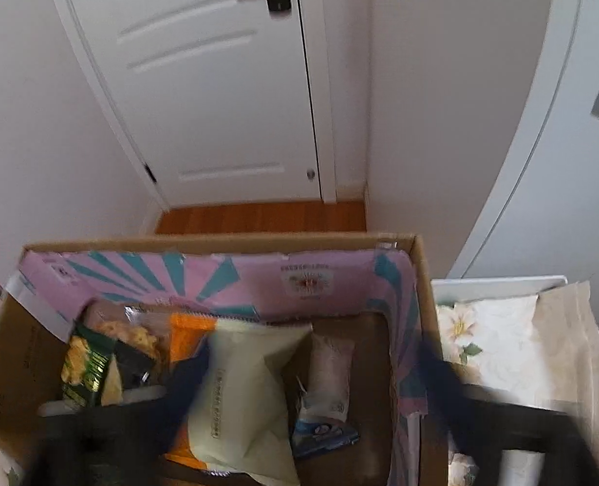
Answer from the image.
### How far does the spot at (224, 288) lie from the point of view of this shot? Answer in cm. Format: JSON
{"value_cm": 18}

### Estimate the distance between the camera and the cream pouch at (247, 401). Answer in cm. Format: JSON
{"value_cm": 15}

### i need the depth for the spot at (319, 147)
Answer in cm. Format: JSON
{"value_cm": 106}

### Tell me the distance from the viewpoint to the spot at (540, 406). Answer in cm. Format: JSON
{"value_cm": 15}

